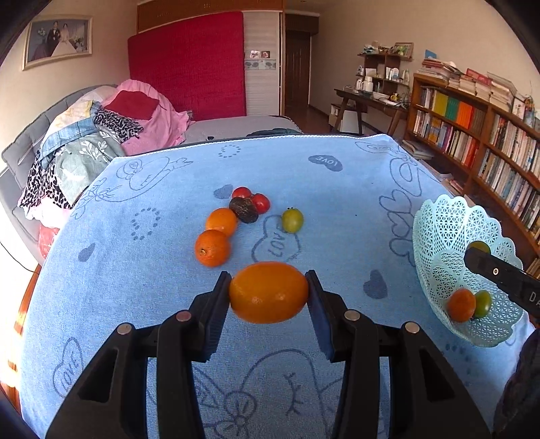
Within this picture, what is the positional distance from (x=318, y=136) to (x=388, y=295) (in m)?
0.448

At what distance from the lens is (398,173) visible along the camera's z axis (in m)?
0.367

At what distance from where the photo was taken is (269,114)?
10.152ft

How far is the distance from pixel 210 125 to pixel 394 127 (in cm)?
175.0

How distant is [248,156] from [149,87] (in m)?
1.986

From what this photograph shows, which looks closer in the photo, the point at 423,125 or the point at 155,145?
the point at 155,145

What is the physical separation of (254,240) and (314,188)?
0.143 meters

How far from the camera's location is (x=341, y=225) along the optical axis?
0.266 metres

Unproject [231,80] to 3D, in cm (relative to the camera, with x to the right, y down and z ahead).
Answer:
(-52.1, -201.2, 240.3)

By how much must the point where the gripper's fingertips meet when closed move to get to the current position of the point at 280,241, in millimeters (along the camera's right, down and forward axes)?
(15, -13, 117)

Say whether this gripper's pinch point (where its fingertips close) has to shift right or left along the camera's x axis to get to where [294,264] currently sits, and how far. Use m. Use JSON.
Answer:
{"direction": "right", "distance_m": 0.029}

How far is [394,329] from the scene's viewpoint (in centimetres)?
6.9

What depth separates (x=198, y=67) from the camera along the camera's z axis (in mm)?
2189

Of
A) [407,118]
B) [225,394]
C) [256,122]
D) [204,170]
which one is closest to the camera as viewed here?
[225,394]

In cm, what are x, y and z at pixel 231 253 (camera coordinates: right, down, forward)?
(-4.1, 3.5, 23.3)

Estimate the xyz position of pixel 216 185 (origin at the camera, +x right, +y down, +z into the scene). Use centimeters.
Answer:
(-8.3, -6.1, 32.7)

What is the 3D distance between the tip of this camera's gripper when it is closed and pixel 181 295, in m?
0.112

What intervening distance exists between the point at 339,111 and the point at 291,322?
9.630ft

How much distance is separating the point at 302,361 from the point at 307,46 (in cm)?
598.4

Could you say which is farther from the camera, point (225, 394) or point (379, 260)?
point (379, 260)

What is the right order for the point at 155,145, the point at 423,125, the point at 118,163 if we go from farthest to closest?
1. the point at 423,125
2. the point at 155,145
3. the point at 118,163

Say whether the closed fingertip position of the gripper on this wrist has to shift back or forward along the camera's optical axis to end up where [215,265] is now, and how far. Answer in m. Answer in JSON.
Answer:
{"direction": "forward", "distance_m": 0.077}

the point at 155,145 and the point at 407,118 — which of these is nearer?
the point at 155,145

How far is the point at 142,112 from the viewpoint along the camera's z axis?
1.255m

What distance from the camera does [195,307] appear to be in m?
0.084

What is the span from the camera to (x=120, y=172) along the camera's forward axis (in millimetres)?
376

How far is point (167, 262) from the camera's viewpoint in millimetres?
217
